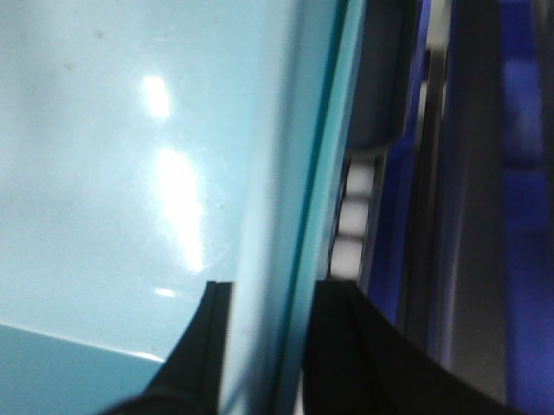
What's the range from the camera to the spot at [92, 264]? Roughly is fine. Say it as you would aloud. eight inches
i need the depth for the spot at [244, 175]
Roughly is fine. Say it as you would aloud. seven inches
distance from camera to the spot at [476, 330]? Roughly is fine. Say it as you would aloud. ten inches
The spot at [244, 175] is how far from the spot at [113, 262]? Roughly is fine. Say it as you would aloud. three inches
